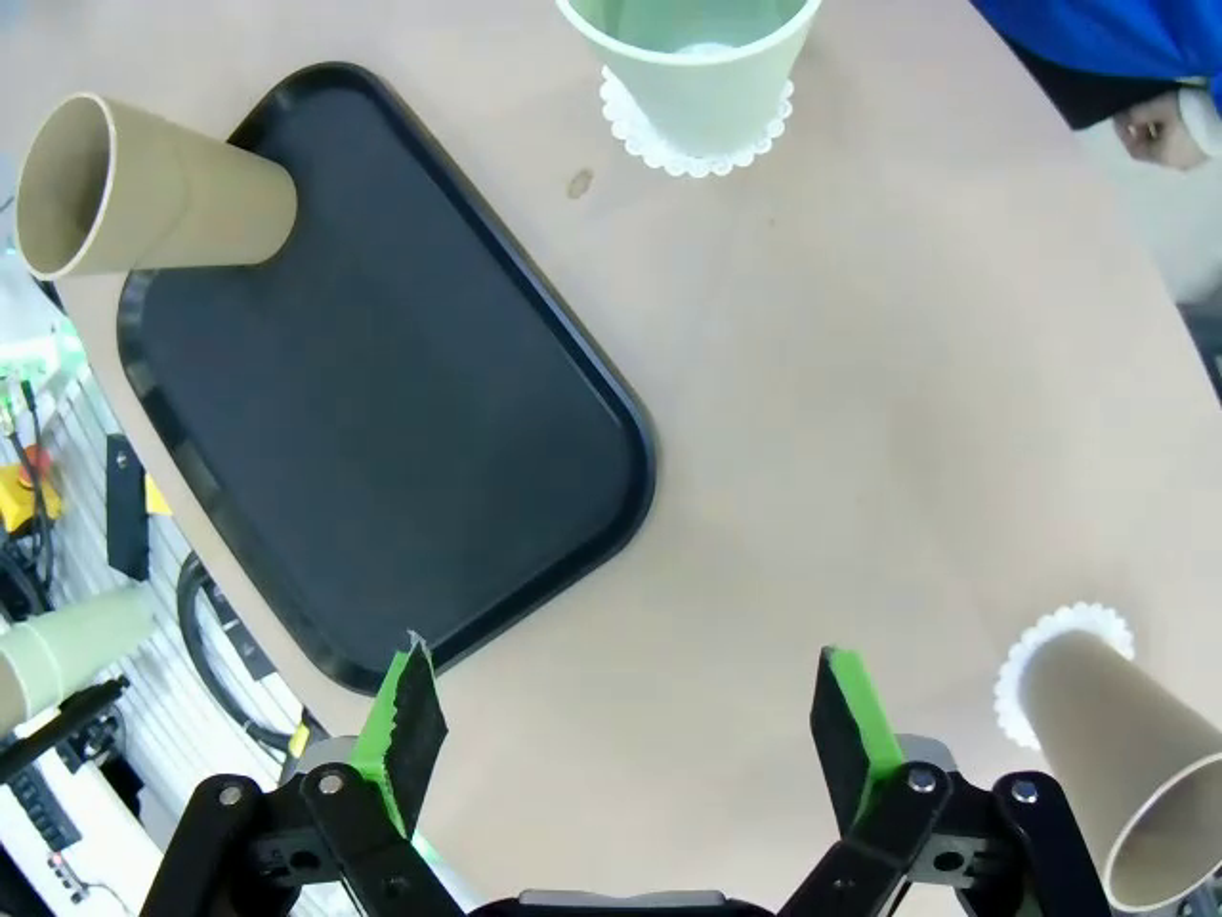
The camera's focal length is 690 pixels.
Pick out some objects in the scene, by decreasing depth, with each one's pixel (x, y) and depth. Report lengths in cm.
light green cup: [46, 658], 46.2 cm
black tray: [394, 425], 37.1 cm
white scalloped coaster: [1102, 621], 33.1 cm
white scalloped coaster: [631, 125], 32.2 cm
beige cup: [105, 186], 26.9 cm
beige cup: [1138, 770], 21.0 cm

